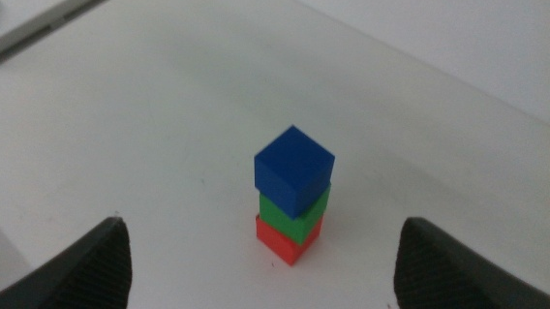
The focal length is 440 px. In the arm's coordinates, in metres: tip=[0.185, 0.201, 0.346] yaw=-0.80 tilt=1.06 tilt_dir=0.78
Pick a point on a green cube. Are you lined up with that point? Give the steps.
Green cube: pixel (294, 228)
Going straight down, the gripper lands: below the picture
Offset right in the picture ≈ 0.039 m
Offset up in the picture ≈ 0.146 m
Picture right, in the arm's axes = (cos(yaw), sin(yaw)) = (cos(-0.80), sin(-0.80)) = (0.697, -0.717)
Picture up, in the arm's axes = (-sin(yaw), cos(yaw)) = (0.717, 0.697)
Move = offset right × picture right + offset up × picture up = 0.039 × (0.697, -0.717) + 0.146 × (0.717, 0.697) = (0.132, 0.074) m
New position = tip + move = (0.185, 0.201) + (0.132, 0.074) = (0.317, 0.275) m
Length of the move = √(0.132² + 0.074²) = 0.151 m
Lined up (within 0.02 m)? 0.151 ≥ 0.02, so no
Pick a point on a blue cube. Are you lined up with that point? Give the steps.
Blue cube: pixel (294, 163)
Going straight down, the gripper lands: below the picture
Offset right in the picture ≈ 0.035 m
Offset up in the picture ≈ 0.170 m
Picture right, in the arm's axes = (cos(yaw), sin(yaw)) = (cos(-0.80), sin(-0.80)) = (0.697, -0.717)
Picture up, in the arm's axes = (-sin(yaw), cos(yaw)) = (0.717, 0.697)
Move = offset right × picture right + offset up × picture up = 0.035 × (0.697, -0.717) + 0.170 × (0.717, 0.697) = (0.146, 0.093) m
New position = tip + move = (0.185, 0.201) + (0.146, 0.093) = (0.331, 0.294) m
Length of the move = √(0.146² + 0.093²) = 0.173 m
Lined up (within 0.02 m)? 0.173 ≥ 0.02, so no
